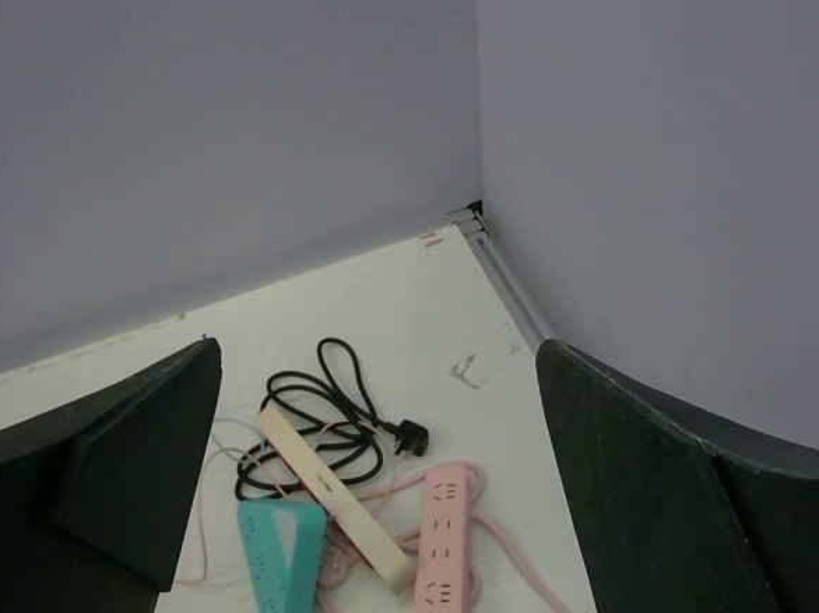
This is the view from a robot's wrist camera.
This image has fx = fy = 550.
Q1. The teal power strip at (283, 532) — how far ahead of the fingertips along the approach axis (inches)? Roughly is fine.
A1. 3 in.

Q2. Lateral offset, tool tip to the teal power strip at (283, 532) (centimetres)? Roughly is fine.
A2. Left 9 cm.

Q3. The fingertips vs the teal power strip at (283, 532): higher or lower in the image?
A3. Higher.

